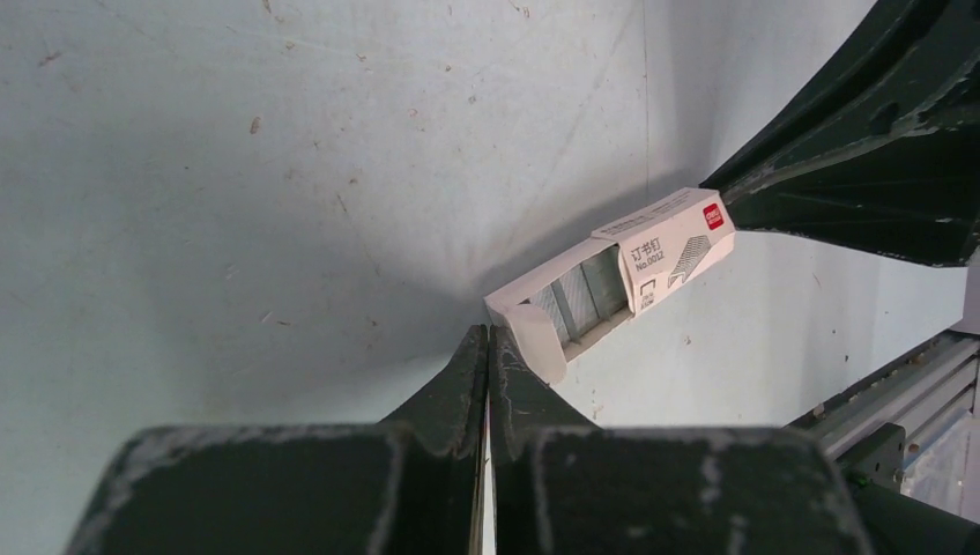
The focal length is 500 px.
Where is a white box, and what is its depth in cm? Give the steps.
Position in the image: (607, 280)
Edge pixels: (592, 235), (639, 313)
Apparent size = sqrt((639 - 592)^2 + (313 - 235)^2) = 91 px
True size ≈ 3.0 cm
Distance from the camera = focal length * true size / apparent size = 500 * 3.0 / 91 = 16.5 cm
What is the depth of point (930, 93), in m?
0.11
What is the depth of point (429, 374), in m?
0.14
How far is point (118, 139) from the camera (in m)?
0.10
